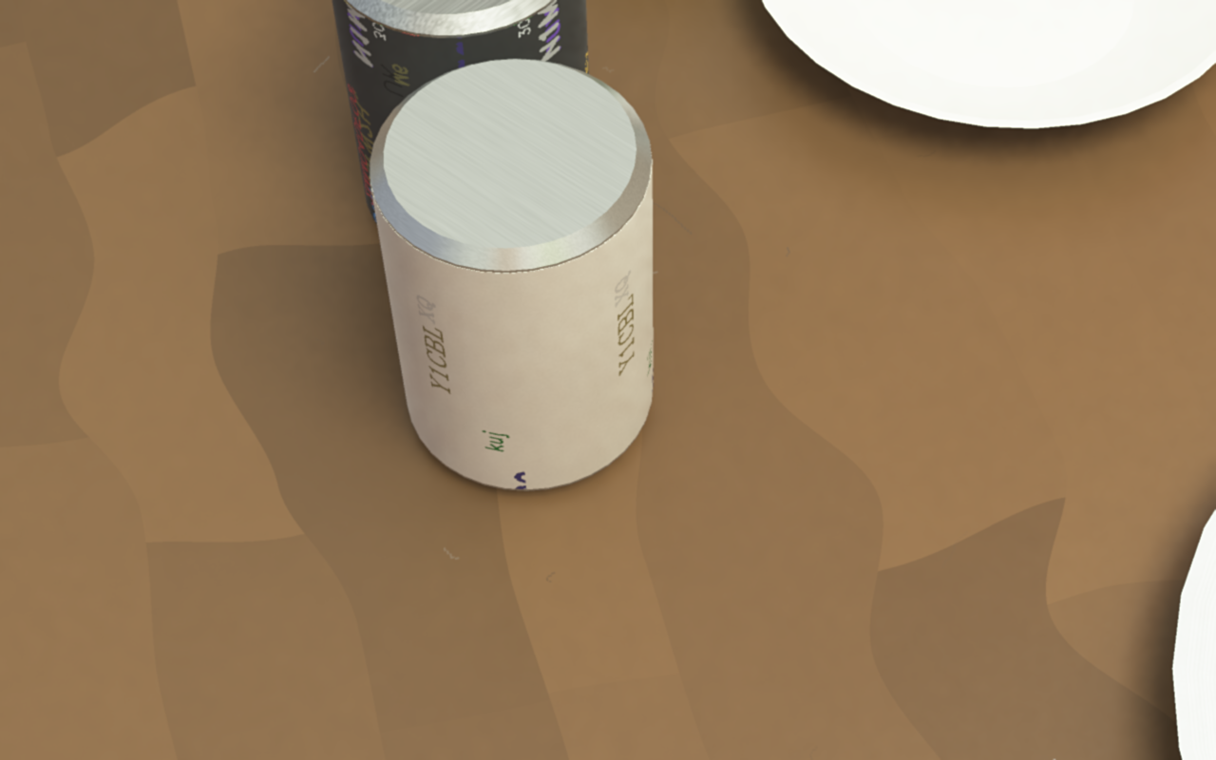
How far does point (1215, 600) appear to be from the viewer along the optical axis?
57.0 cm

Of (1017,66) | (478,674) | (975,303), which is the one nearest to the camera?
(478,674)

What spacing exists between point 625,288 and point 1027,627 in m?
0.149

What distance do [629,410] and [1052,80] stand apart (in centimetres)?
20.4

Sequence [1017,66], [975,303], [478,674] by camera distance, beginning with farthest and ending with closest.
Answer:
[1017,66] → [975,303] → [478,674]

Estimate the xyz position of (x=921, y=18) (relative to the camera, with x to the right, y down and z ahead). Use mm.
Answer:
(108, -124, 725)

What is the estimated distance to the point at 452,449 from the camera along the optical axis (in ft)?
2.000

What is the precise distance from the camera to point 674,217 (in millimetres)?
681

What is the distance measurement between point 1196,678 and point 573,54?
24.7 centimetres

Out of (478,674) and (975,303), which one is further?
(975,303)

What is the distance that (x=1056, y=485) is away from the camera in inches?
24.32

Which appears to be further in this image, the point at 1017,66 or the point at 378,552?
the point at 1017,66

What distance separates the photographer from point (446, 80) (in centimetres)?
56.6

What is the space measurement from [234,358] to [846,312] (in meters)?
0.190

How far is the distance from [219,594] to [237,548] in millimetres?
15

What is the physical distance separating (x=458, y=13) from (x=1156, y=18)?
0.266 metres

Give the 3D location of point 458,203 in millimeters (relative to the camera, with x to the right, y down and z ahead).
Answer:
(-38, -45, 541)

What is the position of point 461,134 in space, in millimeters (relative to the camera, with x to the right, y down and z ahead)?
(-38, -64, 555)

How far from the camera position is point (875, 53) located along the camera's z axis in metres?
0.711

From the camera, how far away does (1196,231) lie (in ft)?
2.208

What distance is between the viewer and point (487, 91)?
564mm

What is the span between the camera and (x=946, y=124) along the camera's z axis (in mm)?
702
